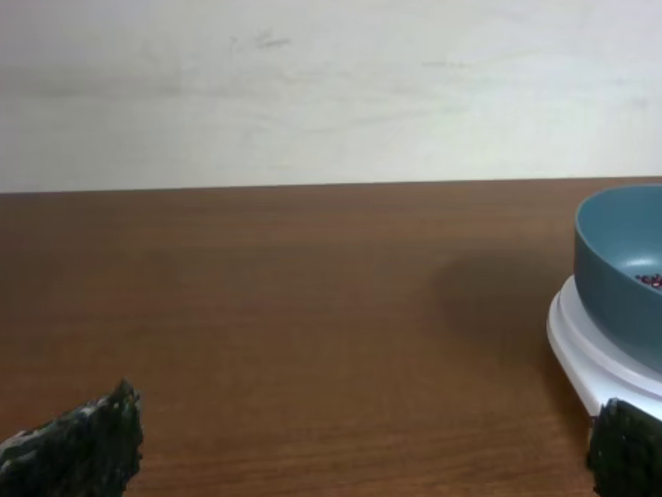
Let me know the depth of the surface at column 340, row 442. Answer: The surface at column 340, row 442 sits about 0.292 m away.
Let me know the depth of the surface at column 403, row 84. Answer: The surface at column 403, row 84 sits about 0.569 m away.
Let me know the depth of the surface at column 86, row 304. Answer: The surface at column 86, row 304 sits about 0.429 m away.
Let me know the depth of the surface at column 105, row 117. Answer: The surface at column 105, row 117 sits about 0.595 m away.
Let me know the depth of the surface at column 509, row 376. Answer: The surface at column 509, row 376 sits about 0.328 m away.
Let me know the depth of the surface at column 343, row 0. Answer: The surface at column 343, row 0 sits about 0.527 m away.
